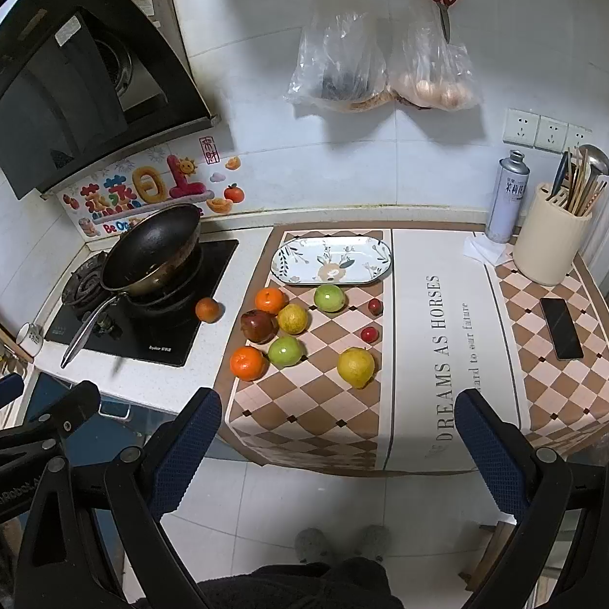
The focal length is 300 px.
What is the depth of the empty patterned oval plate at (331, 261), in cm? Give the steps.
Physical span ≈ 28.4 cm
Edges: (271, 261), (392, 259)
Span in the image = sqrt((392 - 271)^2 + (261 - 259)^2) = 121 px
Depth = focal length * physical span / span in the image = 300 * 28.4 / 121 = 70.4 cm
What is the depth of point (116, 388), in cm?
54.4
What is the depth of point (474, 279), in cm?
63.0
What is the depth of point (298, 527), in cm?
93.2
